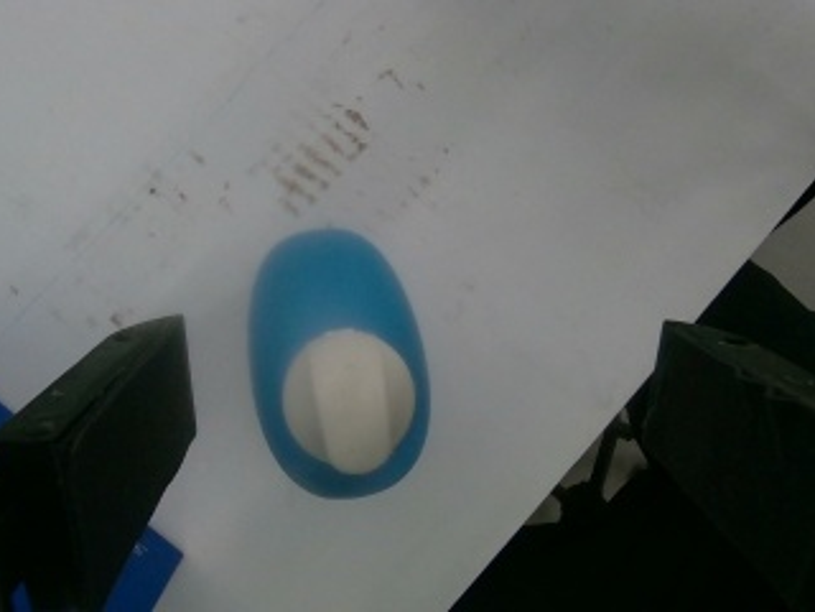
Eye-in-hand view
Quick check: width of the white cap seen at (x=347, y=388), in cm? 3.3cm.
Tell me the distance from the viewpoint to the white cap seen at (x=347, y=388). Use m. 0.128m.
